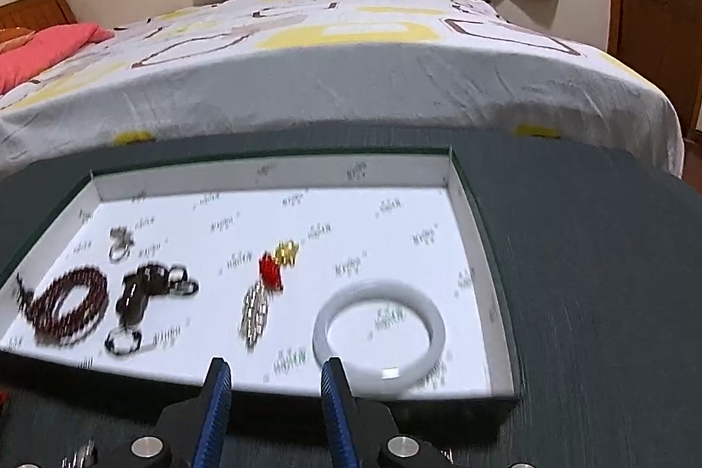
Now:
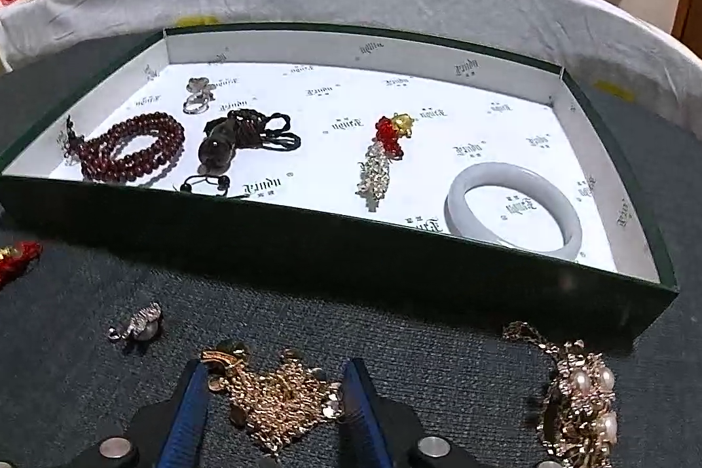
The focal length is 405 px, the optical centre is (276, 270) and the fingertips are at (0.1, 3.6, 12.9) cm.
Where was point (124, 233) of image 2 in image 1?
[65, 387]
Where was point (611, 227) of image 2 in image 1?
[485, 320]
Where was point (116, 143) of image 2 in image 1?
[56, 298]
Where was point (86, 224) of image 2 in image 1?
[38, 379]
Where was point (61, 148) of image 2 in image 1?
[16, 302]
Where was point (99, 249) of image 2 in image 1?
[50, 398]
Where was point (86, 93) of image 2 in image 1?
[33, 244]
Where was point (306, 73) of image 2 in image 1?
[213, 203]
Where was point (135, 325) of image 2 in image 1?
[77, 461]
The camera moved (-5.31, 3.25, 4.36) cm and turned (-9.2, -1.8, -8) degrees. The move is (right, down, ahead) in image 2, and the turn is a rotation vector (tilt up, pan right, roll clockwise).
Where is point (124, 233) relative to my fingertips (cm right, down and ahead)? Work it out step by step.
In image 1: (65, 387)
Lens distortion: too large to triangulate
Depth by eye ≈ 16.8 cm
Right of the camera ≈ -6.7 cm
Down from the camera ≈ -1.6 cm
Offset = (right, down, depth) - fingertips = (-6.7, -1.6, 16.8) - (0.1, 3.6, 12.9) = (-6.8, -5.2, 3.9) cm
Is that point where the fingertips would close? no
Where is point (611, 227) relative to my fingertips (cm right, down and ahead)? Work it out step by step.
In image 1: (485, 320)
Lens distortion: too large to triangulate
Depth by eye ≈ 14.9 cm
Right of the camera ≈ 16.7 cm
Down from the camera ≈ -2.1 cm
Offset = (right, down, depth) - fingertips = (16.7, -2.1, 14.9) - (0.1, 3.6, 12.9) = (16.6, -5.7, 2.0) cm
Is that point where the fingertips would close? no
